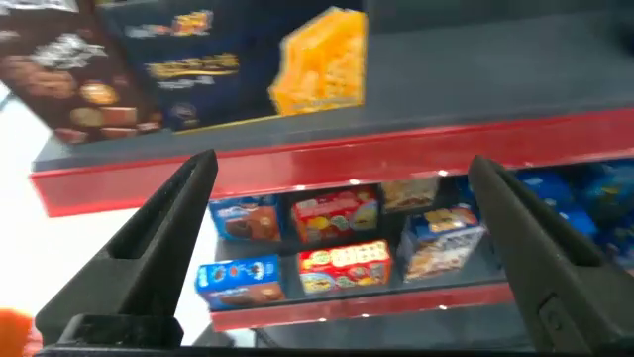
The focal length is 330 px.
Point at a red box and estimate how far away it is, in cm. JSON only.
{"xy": [347, 267], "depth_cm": 52.8}
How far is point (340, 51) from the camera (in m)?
0.232
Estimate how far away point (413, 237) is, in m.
0.479
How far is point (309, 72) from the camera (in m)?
0.242
